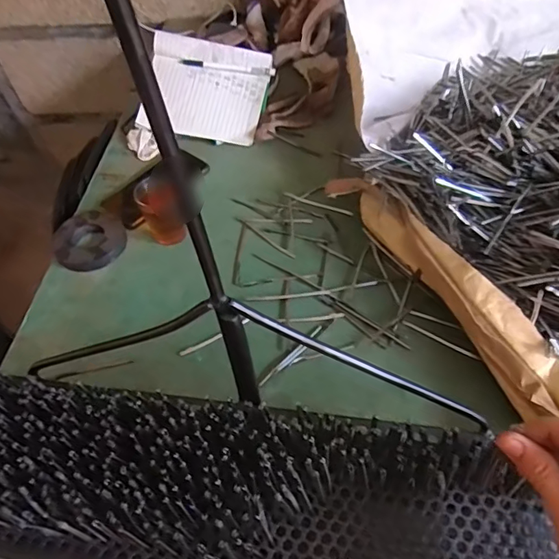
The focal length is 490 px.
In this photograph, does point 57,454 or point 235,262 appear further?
point 235,262

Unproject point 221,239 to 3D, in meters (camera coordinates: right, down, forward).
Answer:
(-0.081, -0.056, 0.681)

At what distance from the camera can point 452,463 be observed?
0.40 m

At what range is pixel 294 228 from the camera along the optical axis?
0.68 m

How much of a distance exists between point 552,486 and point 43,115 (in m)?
1.46

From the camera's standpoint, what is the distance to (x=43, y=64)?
120.6 cm

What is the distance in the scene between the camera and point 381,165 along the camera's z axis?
0.61 metres

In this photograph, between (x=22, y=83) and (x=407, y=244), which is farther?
(x=22, y=83)

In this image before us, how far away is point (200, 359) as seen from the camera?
576 mm

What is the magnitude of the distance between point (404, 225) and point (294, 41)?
53.2 cm

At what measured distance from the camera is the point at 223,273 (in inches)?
25.10

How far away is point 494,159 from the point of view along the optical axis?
0.58 m

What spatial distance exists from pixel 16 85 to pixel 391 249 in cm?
117.6

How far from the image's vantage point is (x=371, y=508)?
1.275 ft

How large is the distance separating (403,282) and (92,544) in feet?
1.40

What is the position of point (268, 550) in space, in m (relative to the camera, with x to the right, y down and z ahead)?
(-0.008, 0.206, 0.372)

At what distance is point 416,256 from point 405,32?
0.50 m

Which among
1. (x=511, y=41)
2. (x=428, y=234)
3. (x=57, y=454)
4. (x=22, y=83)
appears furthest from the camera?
(x=22, y=83)

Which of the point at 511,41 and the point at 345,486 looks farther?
the point at 511,41

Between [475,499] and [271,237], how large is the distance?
403 millimetres

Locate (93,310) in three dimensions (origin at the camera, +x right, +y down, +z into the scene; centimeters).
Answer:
(-24.1, 4.0, 63.2)

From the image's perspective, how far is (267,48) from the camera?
0.92 metres

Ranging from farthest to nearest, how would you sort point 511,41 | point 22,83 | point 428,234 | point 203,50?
point 22,83, point 511,41, point 203,50, point 428,234
